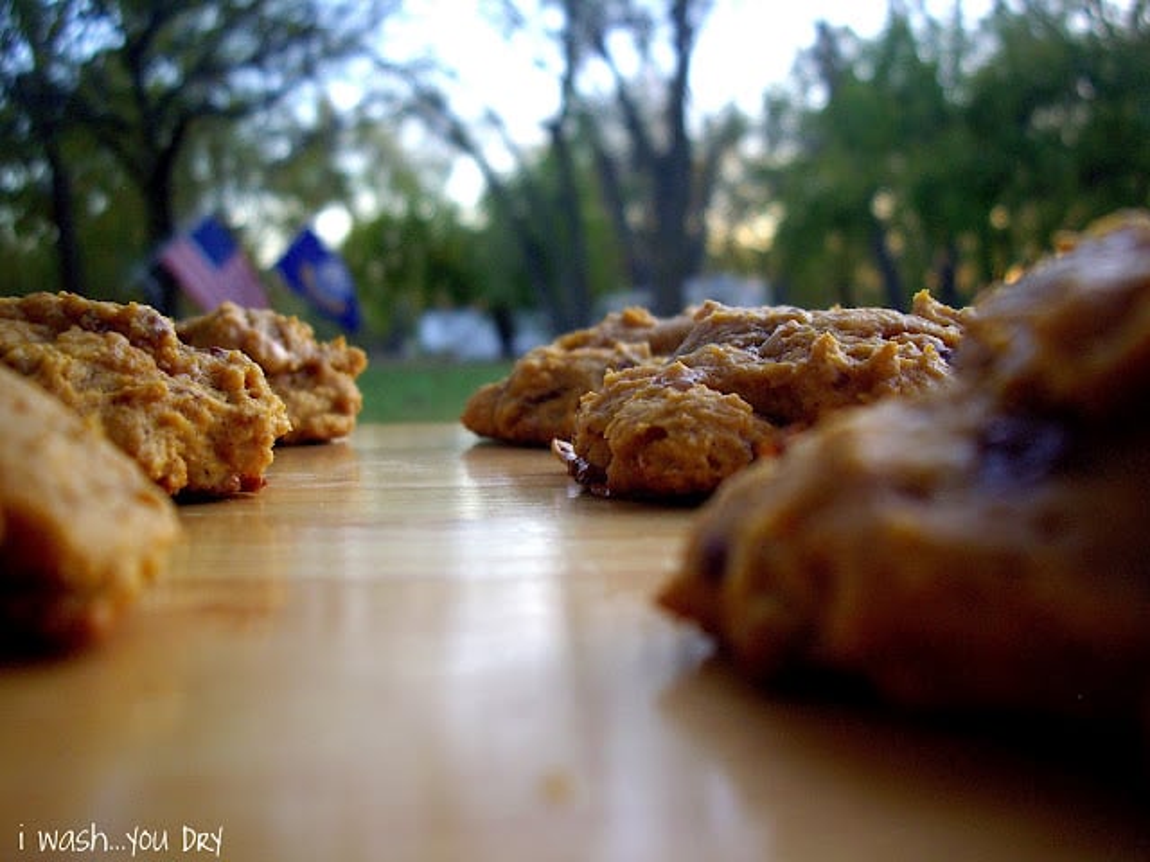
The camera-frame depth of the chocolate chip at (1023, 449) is 189 mm.
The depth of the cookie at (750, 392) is 228 mm.
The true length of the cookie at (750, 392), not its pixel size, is 63 mm.
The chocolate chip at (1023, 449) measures 11 mm across.
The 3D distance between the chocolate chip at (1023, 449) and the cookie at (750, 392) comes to 49 mm.
